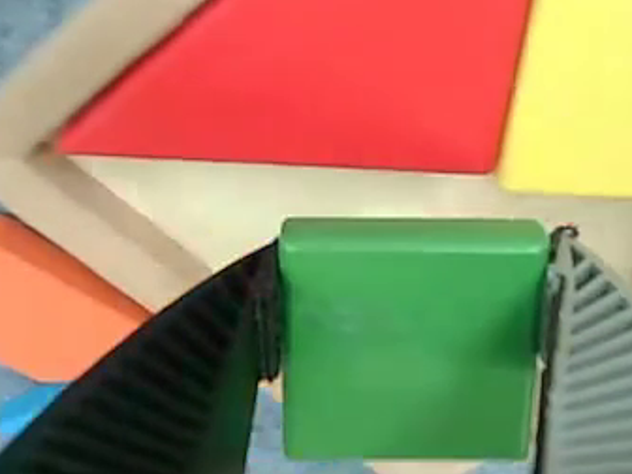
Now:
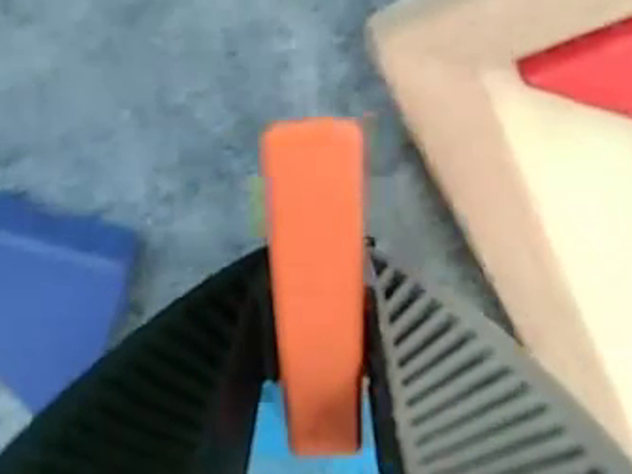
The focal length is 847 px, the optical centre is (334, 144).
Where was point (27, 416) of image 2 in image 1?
out of view
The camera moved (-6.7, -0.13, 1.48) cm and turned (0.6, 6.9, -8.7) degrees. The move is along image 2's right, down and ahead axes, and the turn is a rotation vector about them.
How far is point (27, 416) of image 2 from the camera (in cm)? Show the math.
Match in image 1: out of view, so can't triangulate
Depth ≈ 15.2 cm
